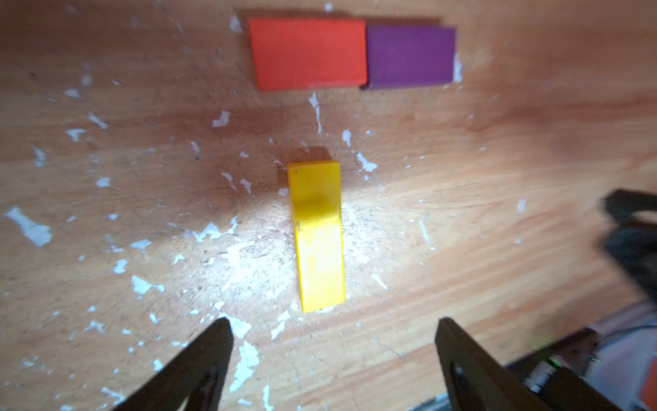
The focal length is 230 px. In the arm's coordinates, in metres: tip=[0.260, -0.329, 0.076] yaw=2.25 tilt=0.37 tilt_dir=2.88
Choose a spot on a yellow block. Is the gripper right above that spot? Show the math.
Yellow block: pixel (317, 235)
Where the gripper would land: (306, 264)
Offset right in the picture ≈ 0.007 m
Offset up in the picture ≈ 0.018 m
Picture right, in the arm's axes = (cos(yaw), sin(yaw)) = (cos(2.25), sin(2.25)) = (-0.628, 0.778)
Picture up, in the arm's axes = (-sin(yaw), cos(yaw)) = (-0.778, -0.628)
Move = offset right · picture right + offset up · picture up = 0.007 · (-0.628, 0.778) + 0.018 · (-0.778, -0.628) = (-0.018, -0.006) m
New position = tip + move = (0.260, -0.329) + (-0.018, -0.006) = (0.242, -0.335) m
Distance to move = √((-0.018)² + (-0.006)²) = 0.019 m
Lined up (within 0.02 m)? 0.019 < 0.02, so yes
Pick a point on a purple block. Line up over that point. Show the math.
Purple block: pixel (411, 57)
Where the gripper would land: (306, 264)
Offset right in the picture ≈ 0.065 m
Offset up in the picture ≈ 0.114 m
Picture right, in the arm's axes = (cos(yaw), sin(yaw)) = (cos(2.25), sin(2.25)) = (-0.628, 0.778)
Picture up, in the arm's axes = (-sin(yaw), cos(yaw)) = (-0.778, -0.628)
Move = offset right · picture right + offset up · picture up = 0.065 · (-0.628, 0.778) + 0.114 · (-0.778, -0.628) = (-0.130, -0.021) m
New position = tip + move = (0.260, -0.329) + (-0.130, -0.021) = (0.130, -0.350) m
Distance to move = √((-0.130)² + (-0.021)²) = 0.132 m
Lined up to begin with (within 0.02 m)? 0.132 ≥ 0.02, so no
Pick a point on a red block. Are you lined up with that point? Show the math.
Red block: pixel (307, 53)
Where the gripper would land: (306, 264)
Offset right in the picture ≈ 0.004 m
Offset up in the picture ≈ 0.111 m
Picture right, in the arm's axes = (cos(yaw), sin(yaw)) = (cos(2.25), sin(2.25)) = (-0.628, 0.778)
Picture up, in the arm's axes = (-sin(yaw), cos(yaw)) = (-0.778, -0.628)
Move = offset right · picture right + offset up · picture up = 0.004 · (-0.628, 0.778) + 0.111 · (-0.778, -0.628) = (-0.089, -0.067) m
New position = tip + move = (0.260, -0.329) + (-0.089, -0.067) = (0.171, -0.396) m
Distance to move = √((-0.089)² + (-0.067)²) = 0.111 m
Lined up (within 0.02 m)? 0.111 ≥ 0.02, so no
